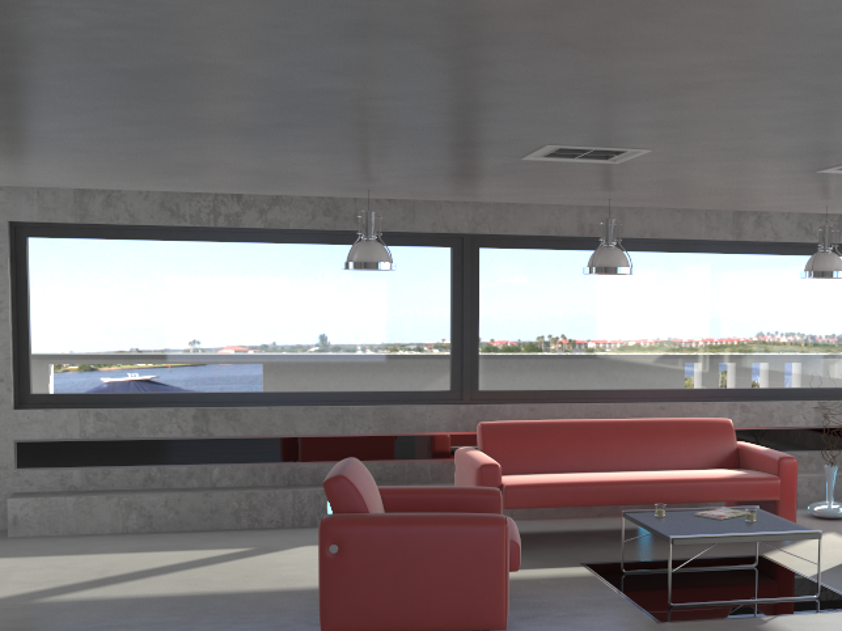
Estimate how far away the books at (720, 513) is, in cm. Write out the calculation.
Edges: (695, 515), (745, 509)
Actual size ≈ 34.3 cm
Size in pixels = √((745 − 695)² + (515 − 509)²) = 50 px
Focal length ≈ 1160 px
Depth = focal length × actual size ÷ size in pixels = 1160 × 34.3 ÷ 50 = 795.8 cm
